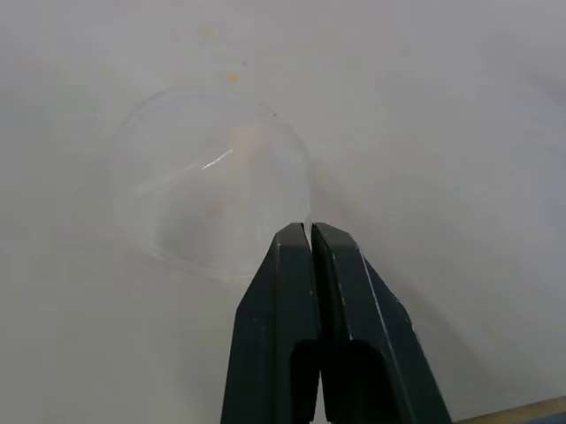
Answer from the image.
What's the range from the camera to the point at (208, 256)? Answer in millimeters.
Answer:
142 mm
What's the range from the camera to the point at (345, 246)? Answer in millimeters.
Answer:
76 mm
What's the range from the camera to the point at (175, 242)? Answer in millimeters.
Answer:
144 mm
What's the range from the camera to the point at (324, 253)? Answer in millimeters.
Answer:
76 mm
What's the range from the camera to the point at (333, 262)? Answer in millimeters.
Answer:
71 mm
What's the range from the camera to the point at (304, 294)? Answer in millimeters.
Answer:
65 mm
